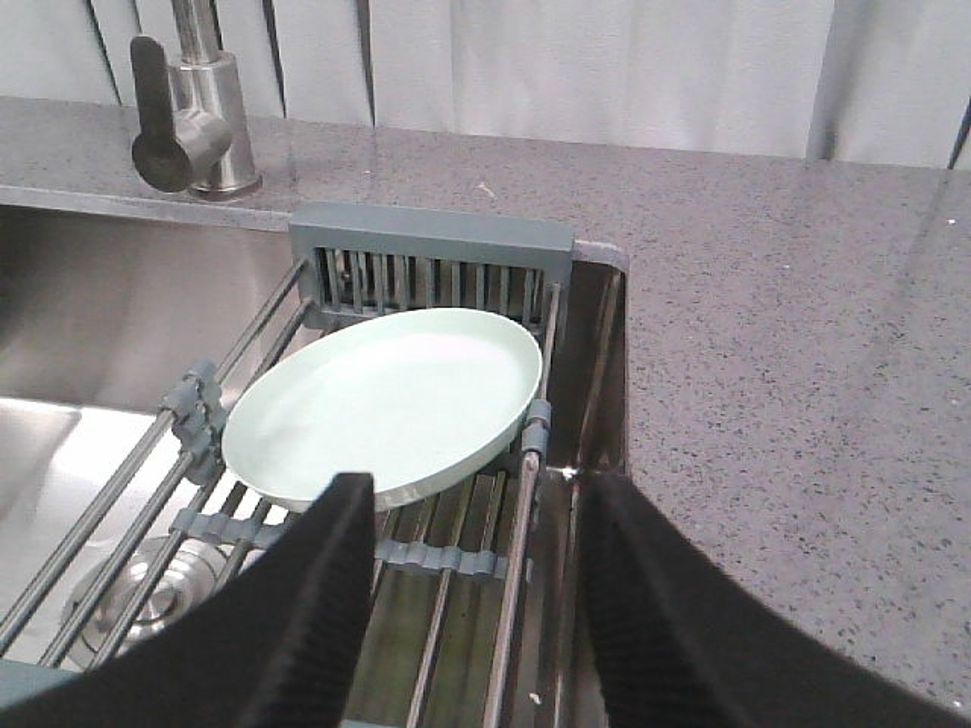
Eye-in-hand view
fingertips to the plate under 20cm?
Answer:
nope
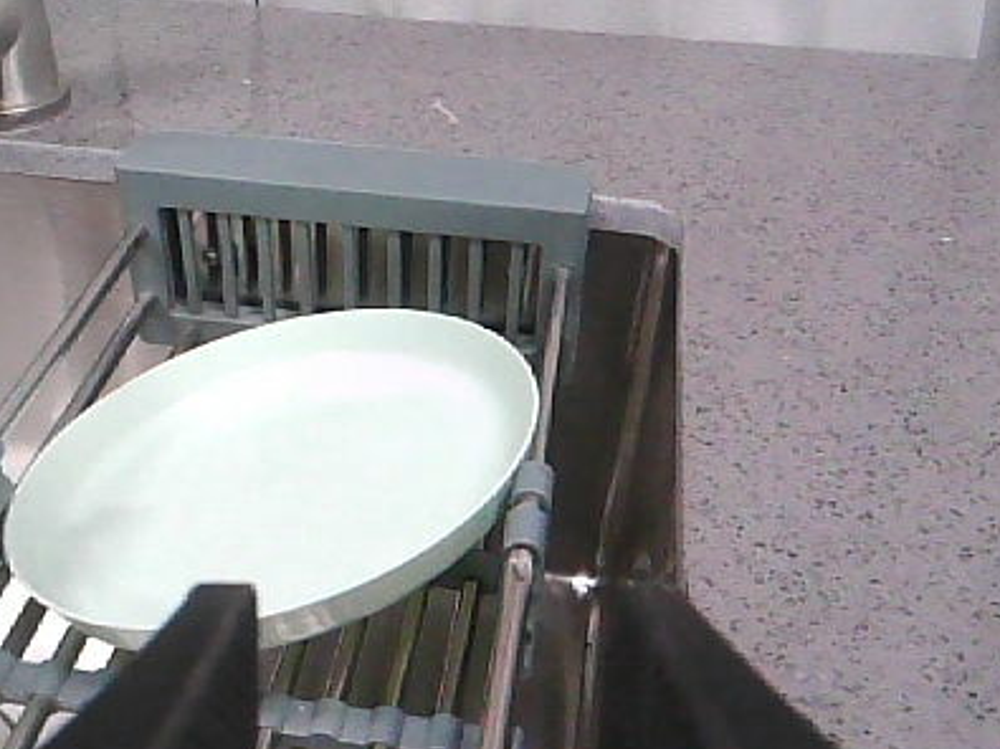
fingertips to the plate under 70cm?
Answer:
yep
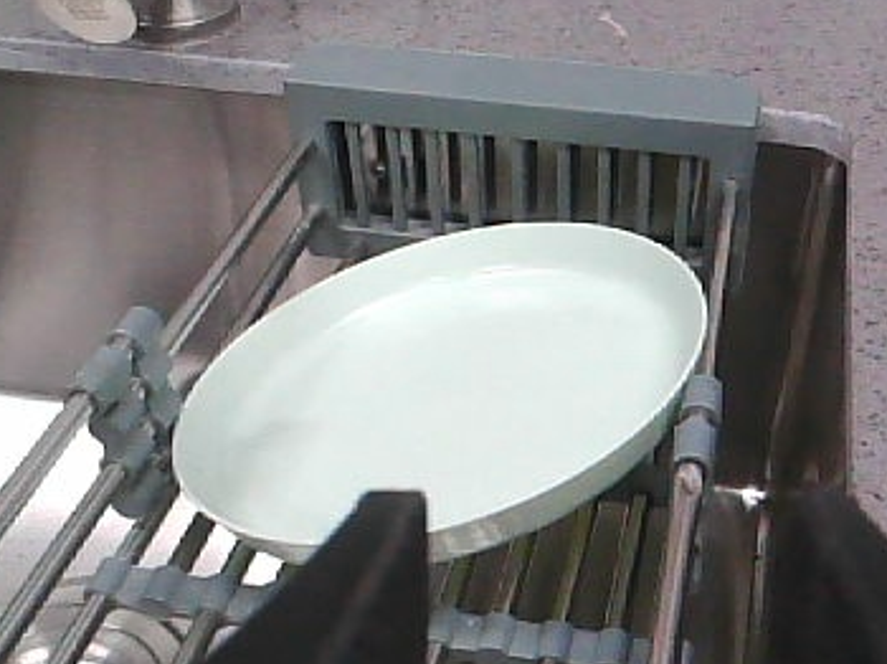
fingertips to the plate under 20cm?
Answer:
nope
